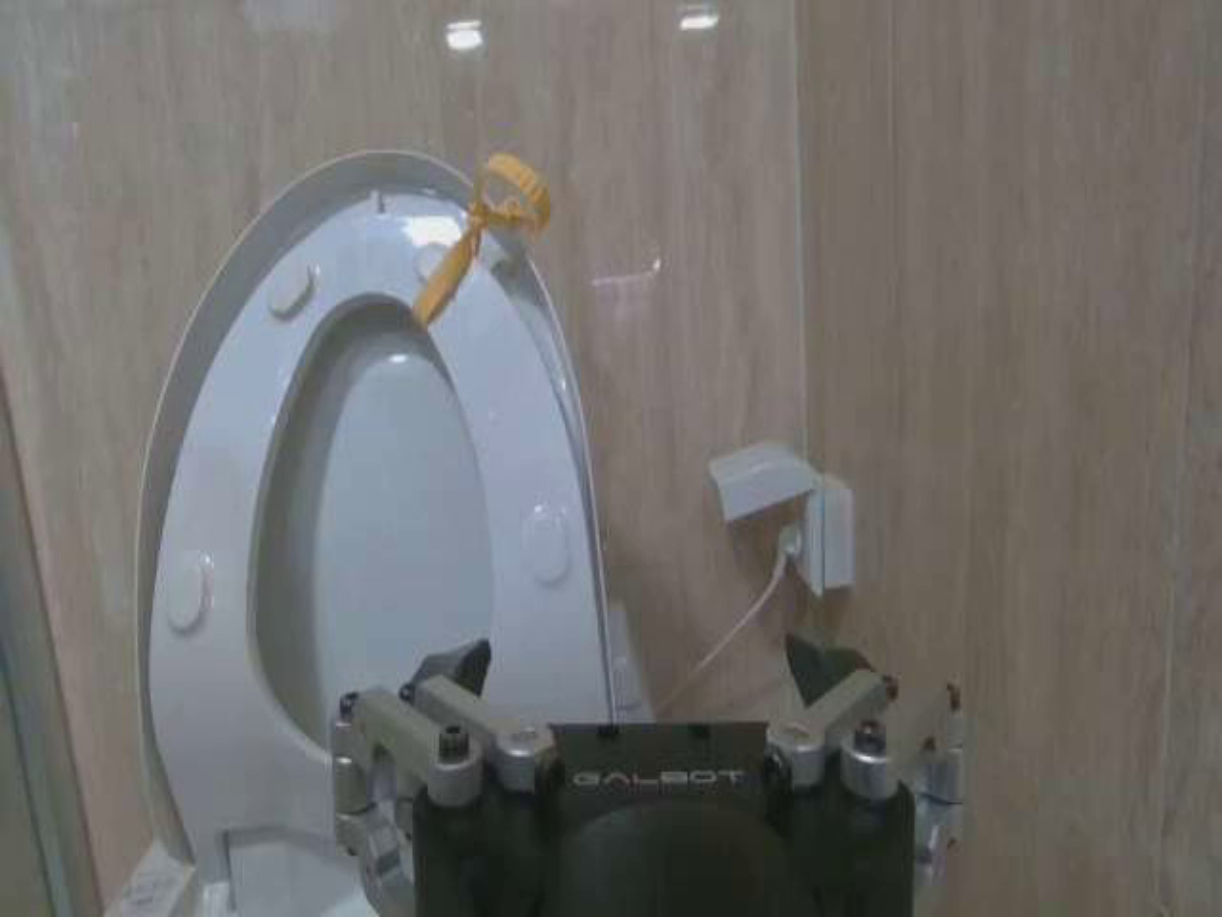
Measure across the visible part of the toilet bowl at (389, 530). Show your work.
True span: about 39.6 cm
Edges: (138, 555), (594, 510)
Span in pixels = sqrt((594 - 138)^2 + (555 - 510)^2) = 458 px
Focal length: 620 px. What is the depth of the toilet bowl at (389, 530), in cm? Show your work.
Distance from the camera = focal length * true span / span in pixels = 620 * 39.6 / 458 = 53.6 cm
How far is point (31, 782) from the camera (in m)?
0.80
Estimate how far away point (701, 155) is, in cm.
78.5
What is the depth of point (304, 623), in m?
0.55
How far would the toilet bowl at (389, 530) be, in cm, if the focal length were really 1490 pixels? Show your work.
Distance from the camera = focal length * true span / span in pixels = 1490 * 39.6 / 458 = 128.8 cm
